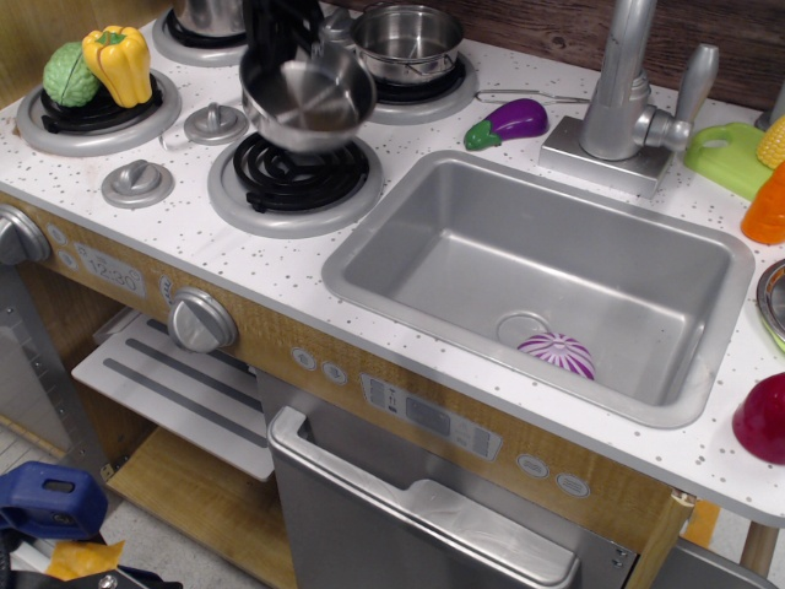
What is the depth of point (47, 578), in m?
0.259
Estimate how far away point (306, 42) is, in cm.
49.8
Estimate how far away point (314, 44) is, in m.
0.500
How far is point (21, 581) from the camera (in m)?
0.259
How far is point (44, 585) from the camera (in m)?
0.258
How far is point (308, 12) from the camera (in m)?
0.482
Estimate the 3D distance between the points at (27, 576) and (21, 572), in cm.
0.3
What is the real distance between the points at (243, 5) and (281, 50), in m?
0.039
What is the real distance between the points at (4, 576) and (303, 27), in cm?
37.5
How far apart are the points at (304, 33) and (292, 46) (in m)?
0.045
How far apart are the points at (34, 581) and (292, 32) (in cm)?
37.5
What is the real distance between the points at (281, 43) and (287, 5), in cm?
4.8
